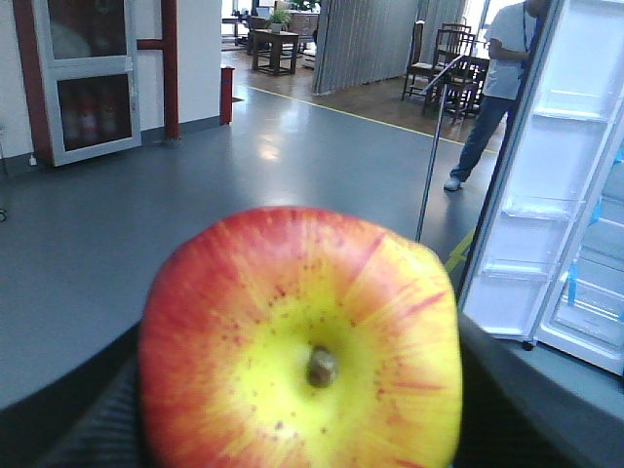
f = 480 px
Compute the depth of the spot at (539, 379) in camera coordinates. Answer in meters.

Roughly 0.088 m

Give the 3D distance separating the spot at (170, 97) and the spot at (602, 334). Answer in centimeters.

Roughly 335.5 cm

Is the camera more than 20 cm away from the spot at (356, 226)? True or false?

False

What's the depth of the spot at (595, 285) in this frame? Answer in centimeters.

Roughly 206.6 cm

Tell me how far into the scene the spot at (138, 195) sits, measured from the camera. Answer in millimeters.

Roughly 3177 mm

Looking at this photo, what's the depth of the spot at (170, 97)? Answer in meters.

Roughly 3.924 m

